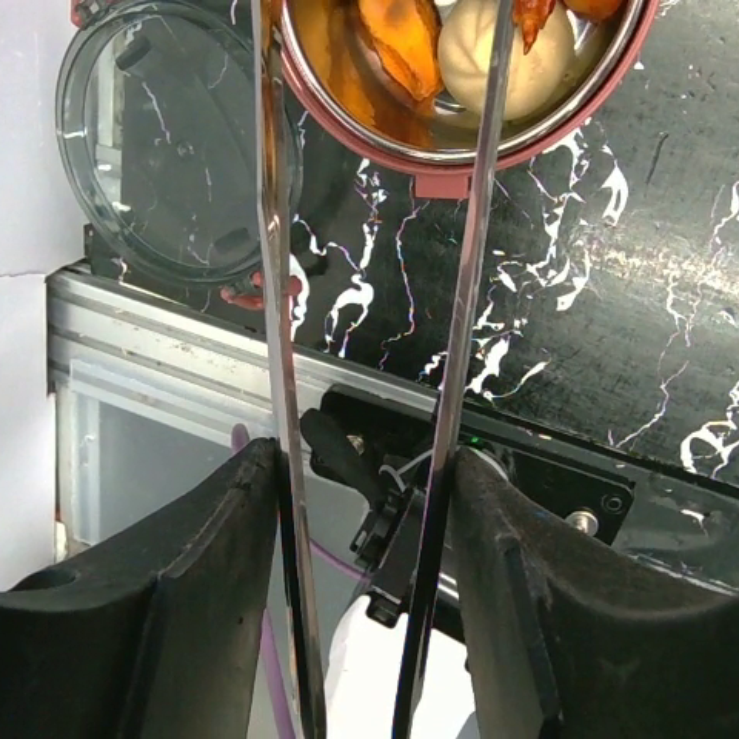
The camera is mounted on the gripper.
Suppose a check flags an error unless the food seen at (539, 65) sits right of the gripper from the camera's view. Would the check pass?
yes
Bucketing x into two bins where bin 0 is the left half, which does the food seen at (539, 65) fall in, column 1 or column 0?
column 1
